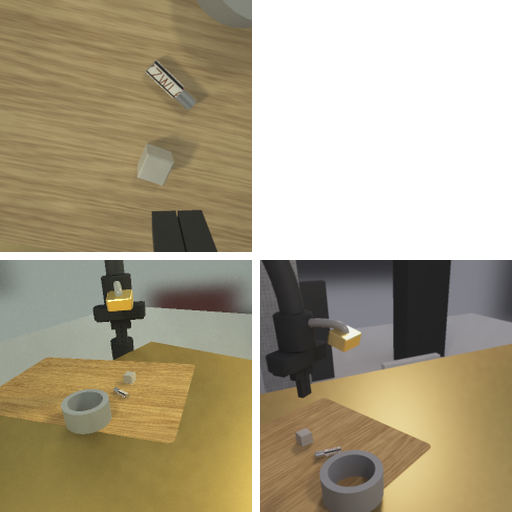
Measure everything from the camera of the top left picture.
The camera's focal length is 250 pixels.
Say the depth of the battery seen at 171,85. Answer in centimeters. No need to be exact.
21cm
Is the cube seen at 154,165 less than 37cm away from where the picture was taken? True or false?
true
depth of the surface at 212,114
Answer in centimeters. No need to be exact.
23cm
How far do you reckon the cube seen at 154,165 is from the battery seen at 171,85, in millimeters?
71mm
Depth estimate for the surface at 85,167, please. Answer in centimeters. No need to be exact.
25cm
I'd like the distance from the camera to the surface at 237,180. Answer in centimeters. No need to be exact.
25cm
